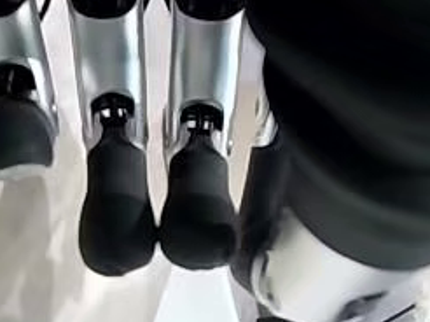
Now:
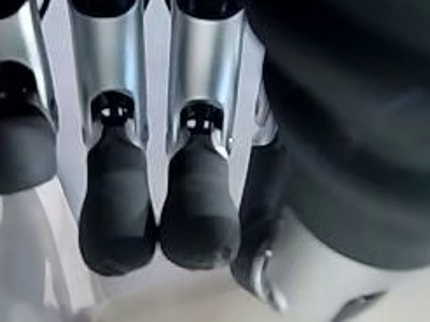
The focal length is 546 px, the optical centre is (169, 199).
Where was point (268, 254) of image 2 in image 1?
on the gripper
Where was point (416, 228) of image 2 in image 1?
on the gripper
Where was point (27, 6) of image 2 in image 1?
on the gripper
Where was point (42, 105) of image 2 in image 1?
on the gripper
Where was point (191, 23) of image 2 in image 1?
on the gripper
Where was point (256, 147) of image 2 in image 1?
on the gripper
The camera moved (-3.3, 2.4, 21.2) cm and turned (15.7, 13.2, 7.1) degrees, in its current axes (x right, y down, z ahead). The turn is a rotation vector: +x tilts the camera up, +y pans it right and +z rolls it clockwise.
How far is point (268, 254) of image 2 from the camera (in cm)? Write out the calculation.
In image 1: it moves with the camera, so can't triangulate
Depth ≈ 11.4 cm
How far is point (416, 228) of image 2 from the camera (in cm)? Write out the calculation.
In image 1: it moves with the camera, so can't triangulate
Depth ≈ 8.1 cm
